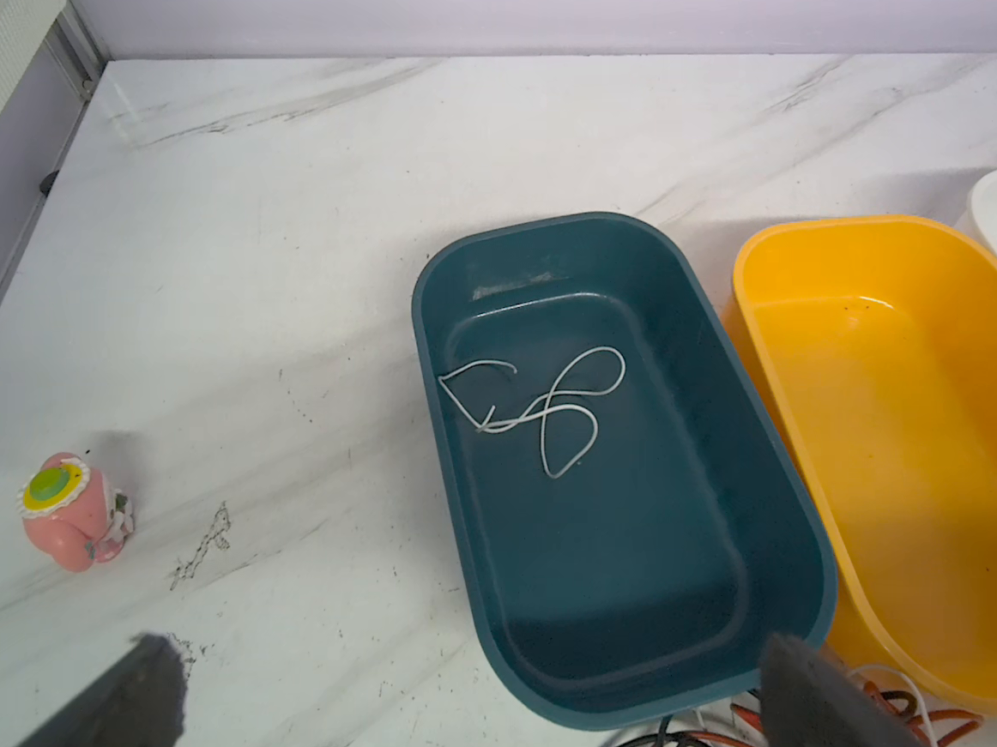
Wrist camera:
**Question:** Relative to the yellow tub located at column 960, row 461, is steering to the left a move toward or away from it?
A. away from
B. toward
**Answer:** A

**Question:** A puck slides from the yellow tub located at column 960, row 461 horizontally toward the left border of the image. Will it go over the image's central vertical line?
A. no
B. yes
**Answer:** B

